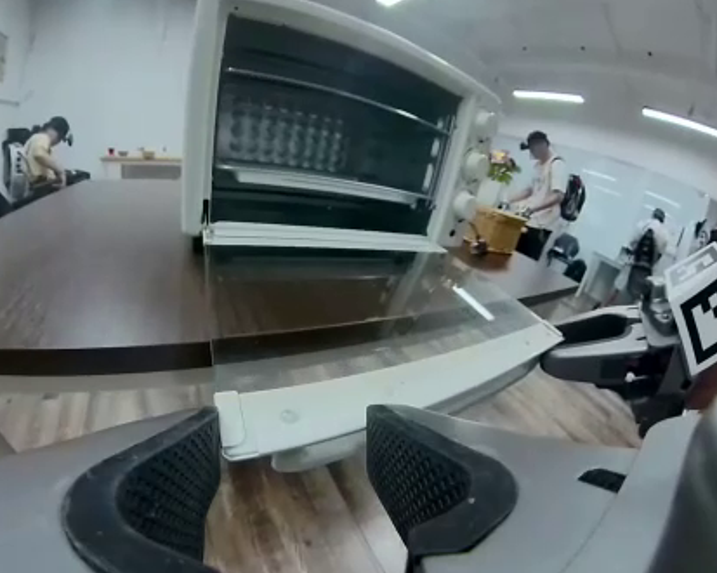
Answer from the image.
### Find the depth of the spot at (132, 79). I need it in cm.
Approx. 182.0 centimeters

### Distance of the spot at (129, 285) from the lens? I need it in cm.
Approx. 15.8 centimeters

### How far into the scene is the spot at (176, 68), counting from the camera? I need it in cm.
Approx. 206.5 centimeters

### please estimate depth for the spot at (309, 264)
I need it in cm.
Approx. 26.8 centimeters

### At what distance from the camera does the spot at (455, 153) appear? I need it in cm.
Approx. 35.5 centimeters

### How far is the spot at (176, 68) away from the spot at (129, 285)? I need it in cm.
Approx. 375.3 centimeters

